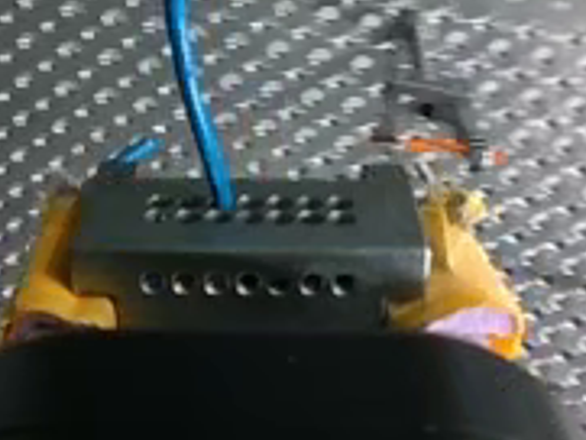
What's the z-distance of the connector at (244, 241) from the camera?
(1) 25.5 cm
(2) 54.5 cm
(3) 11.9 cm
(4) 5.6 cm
3
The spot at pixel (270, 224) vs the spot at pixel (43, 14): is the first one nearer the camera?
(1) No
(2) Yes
2
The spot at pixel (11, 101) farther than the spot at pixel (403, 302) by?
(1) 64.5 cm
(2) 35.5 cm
2
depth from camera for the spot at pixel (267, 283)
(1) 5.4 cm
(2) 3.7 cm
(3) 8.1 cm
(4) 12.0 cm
4
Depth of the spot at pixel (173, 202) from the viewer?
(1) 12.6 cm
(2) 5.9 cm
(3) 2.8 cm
1
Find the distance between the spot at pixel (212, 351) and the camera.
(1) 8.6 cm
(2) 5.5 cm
1
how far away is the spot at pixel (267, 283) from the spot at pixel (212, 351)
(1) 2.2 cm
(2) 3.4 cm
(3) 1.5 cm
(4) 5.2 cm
2
